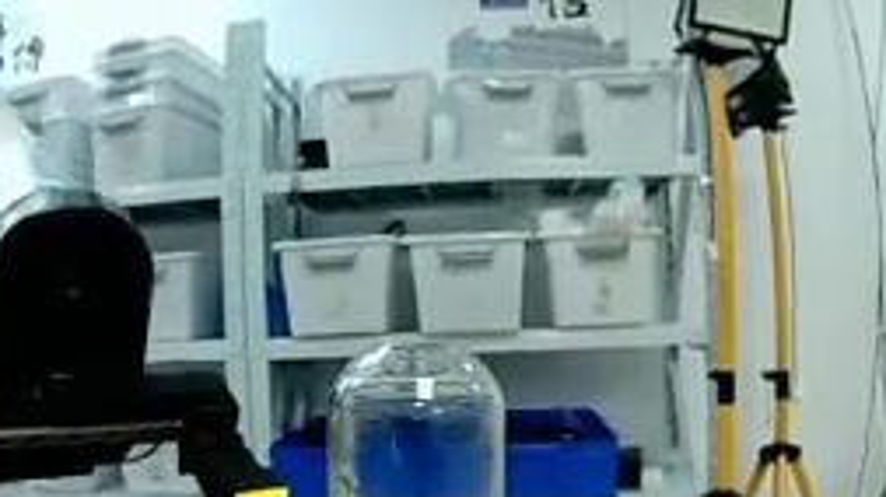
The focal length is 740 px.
To fit around the white box seen at (x=467, y=274), the fingers should spread 0.8 ft.
Seen from the camera, the white box seen at (x=467, y=274) lies at a depth of 5.6 ft.
